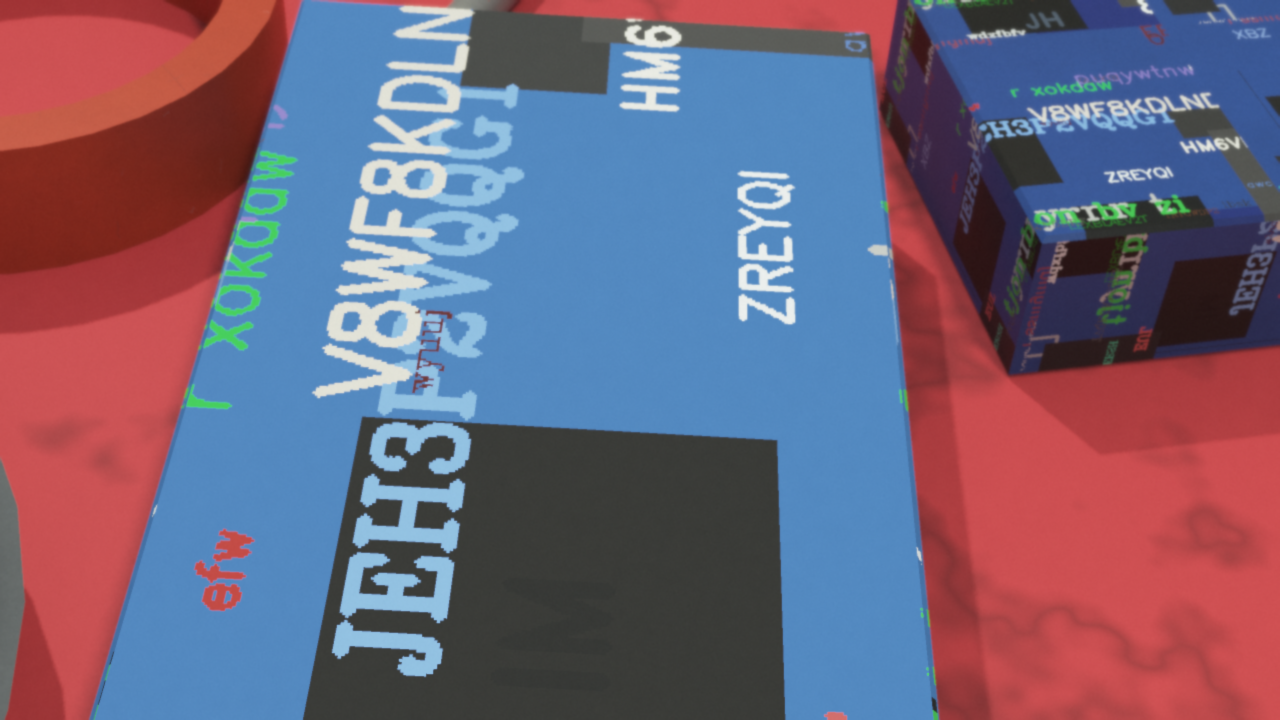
**Question:** Camera distance of the surface at (1030, 353)? Round it.
**Answer:** 0.29 metres.

**Question:** If you measured straight from the surface at (980, 645) to the surface at (1250, 292) with a ruler, what would you get? Round it.
**Answer:** 0.08 metres.

**Question:** If you stretched a string from the surface at (946, 90) straight to the surface at (137, 563), how long would it be? Round it.
**Answer:** 0.16 metres.

**Question:** Guess how far the surface at (1250, 292) is from the lens. Round it.
**Answer:** 0.29 metres.

**Question:** which of the surface at (137, 563) and the surface at (946, 90) does the camera see from farther away
**Answer:** The surface at (946, 90).

**Question:** distance the surface at (732, 497) and the surface at (1030, 353)
Round it.
**Answer:** 0.08 metres.

